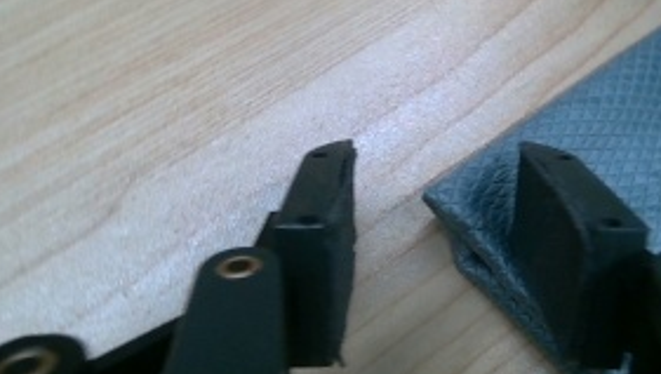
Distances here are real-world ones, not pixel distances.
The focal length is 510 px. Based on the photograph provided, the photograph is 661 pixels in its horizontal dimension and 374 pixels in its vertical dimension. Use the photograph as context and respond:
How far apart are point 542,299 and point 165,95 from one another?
0.315 feet

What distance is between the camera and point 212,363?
2.17 inches

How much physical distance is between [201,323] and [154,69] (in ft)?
0.28

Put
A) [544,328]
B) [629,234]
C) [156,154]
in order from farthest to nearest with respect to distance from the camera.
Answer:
[156,154], [544,328], [629,234]

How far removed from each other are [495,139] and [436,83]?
21 mm

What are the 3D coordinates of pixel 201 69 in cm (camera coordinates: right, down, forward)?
(-3.2, -2.9, 12.9)

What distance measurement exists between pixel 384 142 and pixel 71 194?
2.75 inches

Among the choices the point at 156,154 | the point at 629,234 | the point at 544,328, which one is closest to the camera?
the point at 629,234

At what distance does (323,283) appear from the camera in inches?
2.92

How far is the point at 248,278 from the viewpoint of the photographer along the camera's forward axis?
2.67 inches

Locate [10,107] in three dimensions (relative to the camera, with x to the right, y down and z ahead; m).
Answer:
(-0.074, -0.019, 0.126)

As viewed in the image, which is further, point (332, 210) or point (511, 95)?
point (511, 95)

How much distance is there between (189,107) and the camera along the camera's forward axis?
125 millimetres

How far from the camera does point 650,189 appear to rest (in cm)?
9.6

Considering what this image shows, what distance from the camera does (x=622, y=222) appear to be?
0.213 ft

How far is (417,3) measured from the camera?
0.14 meters

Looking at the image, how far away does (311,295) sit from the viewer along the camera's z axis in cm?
7.5

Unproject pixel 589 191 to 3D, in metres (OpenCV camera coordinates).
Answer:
(0.039, 0.001, 0.073)

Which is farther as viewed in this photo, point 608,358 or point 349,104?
point 349,104

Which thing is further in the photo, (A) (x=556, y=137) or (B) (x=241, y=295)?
(A) (x=556, y=137)

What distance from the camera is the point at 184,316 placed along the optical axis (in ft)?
0.20

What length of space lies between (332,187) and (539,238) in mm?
34
